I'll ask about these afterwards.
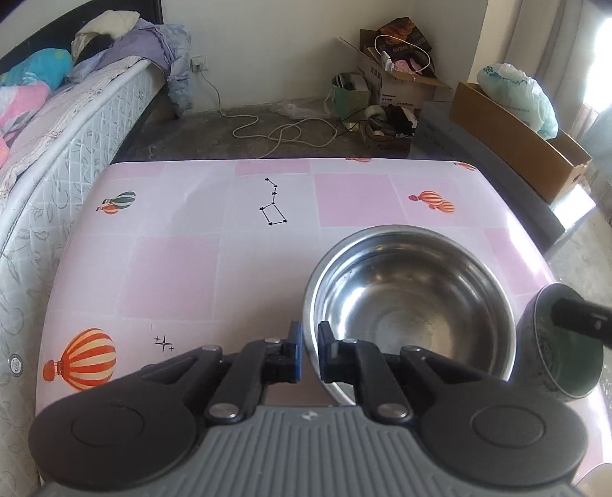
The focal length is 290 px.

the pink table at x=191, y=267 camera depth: 0.26 m
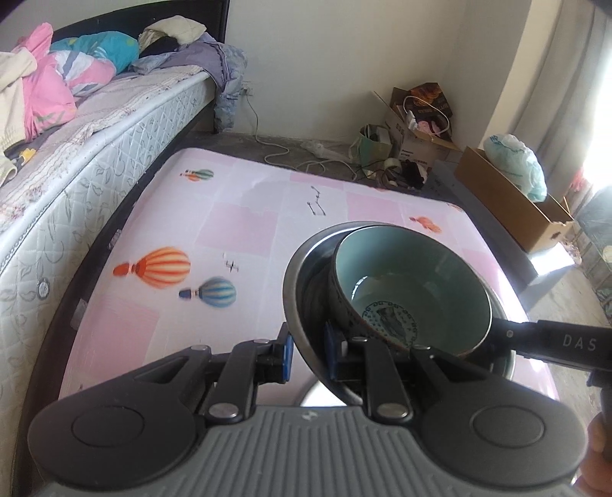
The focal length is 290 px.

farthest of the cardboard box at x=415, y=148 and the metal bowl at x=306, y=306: the cardboard box
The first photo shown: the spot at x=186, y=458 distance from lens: 0.04 m
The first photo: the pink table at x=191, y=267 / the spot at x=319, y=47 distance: 1.49 m
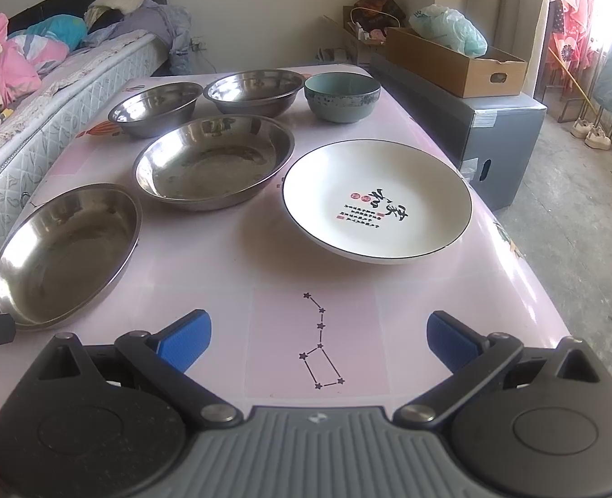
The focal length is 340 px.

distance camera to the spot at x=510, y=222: 1.03 m
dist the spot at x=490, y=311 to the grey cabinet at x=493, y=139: 0.77 m
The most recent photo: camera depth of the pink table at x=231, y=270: 0.29 m
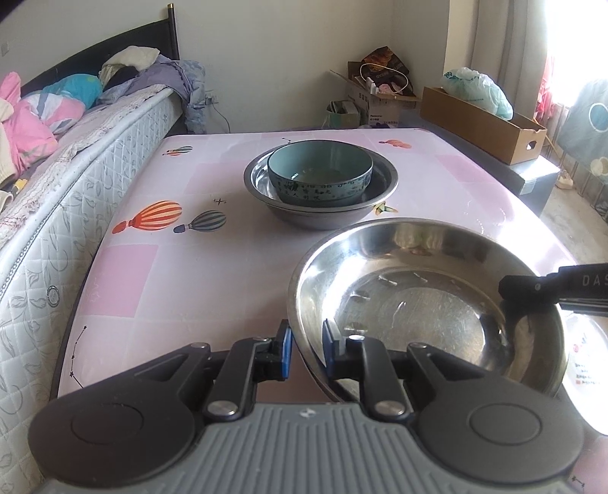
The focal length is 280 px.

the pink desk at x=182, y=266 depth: 0.26 m
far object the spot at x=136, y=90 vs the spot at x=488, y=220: the spot at x=136, y=90
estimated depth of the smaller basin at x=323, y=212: 0.25 m
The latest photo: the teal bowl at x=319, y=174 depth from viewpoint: 0.34 m
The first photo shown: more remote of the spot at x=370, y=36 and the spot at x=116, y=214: the spot at x=370, y=36
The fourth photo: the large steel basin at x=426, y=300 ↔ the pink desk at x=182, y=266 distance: 0.22 m
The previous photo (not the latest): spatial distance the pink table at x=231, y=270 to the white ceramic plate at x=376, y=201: 0.17 m
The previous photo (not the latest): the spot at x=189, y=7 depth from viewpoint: 1.51 m
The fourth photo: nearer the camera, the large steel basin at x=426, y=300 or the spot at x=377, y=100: the large steel basin at x=426, y=300
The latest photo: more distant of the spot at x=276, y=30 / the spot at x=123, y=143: the spot at x=276, y=30
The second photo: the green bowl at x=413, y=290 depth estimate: 0.20 m
